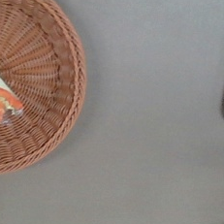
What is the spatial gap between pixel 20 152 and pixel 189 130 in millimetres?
279

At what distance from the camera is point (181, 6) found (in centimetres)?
60.1

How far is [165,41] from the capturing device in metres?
0.608

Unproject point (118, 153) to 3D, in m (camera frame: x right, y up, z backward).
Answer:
(0.009, -0.069, -0.633)

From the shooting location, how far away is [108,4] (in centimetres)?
57.8

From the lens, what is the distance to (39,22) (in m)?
0.543

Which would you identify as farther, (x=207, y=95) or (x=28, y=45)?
(x=207, y=95)

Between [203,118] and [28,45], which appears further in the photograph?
[203,118]

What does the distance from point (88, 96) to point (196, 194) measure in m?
0.254

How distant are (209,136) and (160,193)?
126 mm

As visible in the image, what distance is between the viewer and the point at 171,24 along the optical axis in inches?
23.80

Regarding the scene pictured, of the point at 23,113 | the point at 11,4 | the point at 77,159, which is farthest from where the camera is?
the point at 77,159

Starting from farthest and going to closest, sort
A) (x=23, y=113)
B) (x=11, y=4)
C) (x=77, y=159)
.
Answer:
(x=77, y=159) > (x=23, y=113) > (x=11, y=4)

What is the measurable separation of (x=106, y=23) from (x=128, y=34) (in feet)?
0.124

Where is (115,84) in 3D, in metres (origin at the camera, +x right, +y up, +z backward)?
(0.005, 0.043, -0.608)

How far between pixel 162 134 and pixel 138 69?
0.382 feet

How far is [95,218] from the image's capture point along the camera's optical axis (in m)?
0.651

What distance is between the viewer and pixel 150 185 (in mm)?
656

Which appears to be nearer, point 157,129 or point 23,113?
point 23,113

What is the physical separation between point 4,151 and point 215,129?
0.349m

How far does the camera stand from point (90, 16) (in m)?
0.577

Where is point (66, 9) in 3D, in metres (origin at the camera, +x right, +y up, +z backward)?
(-0.070, 0.157, -0.567)

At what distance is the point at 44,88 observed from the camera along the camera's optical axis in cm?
57.3
